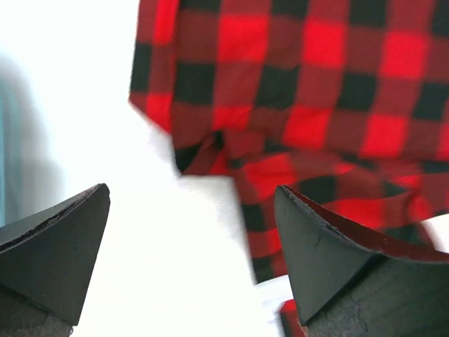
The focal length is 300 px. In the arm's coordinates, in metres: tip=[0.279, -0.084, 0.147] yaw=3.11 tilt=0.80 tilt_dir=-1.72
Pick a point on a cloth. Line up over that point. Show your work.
Cloth: at (301, 80)
Going straight down, the gripper lands at: (182, 164)
Error right in the image: about 0.104 m
Error up in the image: about 0.074 m
Image right, in the arm's axes = (cos(yaw), sin(yaw)) = (cos(3.11), sin(3.11)) = (-1.000, 0.032)
Image up, in the arm's axes = (-sin(yaw), cos(yaw)) = (-0.032, -1.000)
Move = error right * image right + error up * image up = 0.104 * (-1.000, 0.032) + 0.074 * (-0.032, -1.000) = (-0.106, -0.071) m
Target = tip + move = (0.279, -0.084) + (-0.106, -0.071) = (0.173, -0.155) m
Distance to move = sqrt((-0.106)^2 + (-0.071)^2) = 0.128 m
Lined up already (within 0.02 m)? 0.128 >= 0.02, so no
